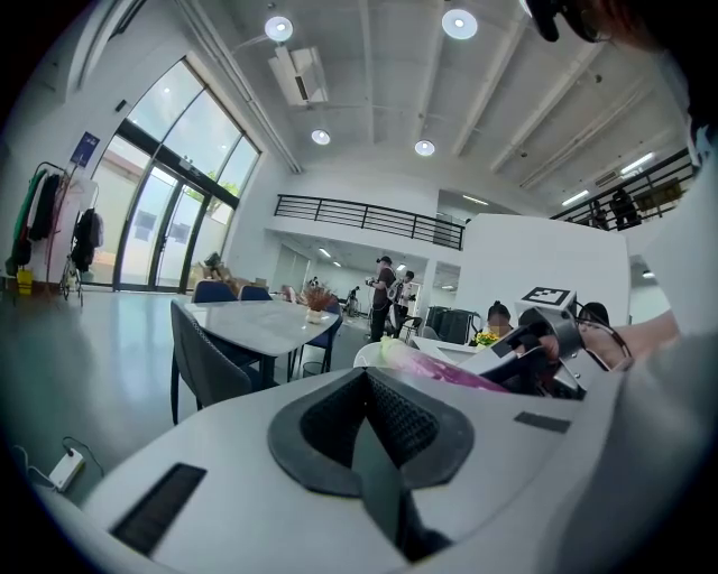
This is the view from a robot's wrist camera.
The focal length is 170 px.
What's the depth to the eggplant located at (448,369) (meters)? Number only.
0.13
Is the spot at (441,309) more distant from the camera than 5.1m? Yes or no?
No.
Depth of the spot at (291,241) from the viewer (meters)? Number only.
6.23
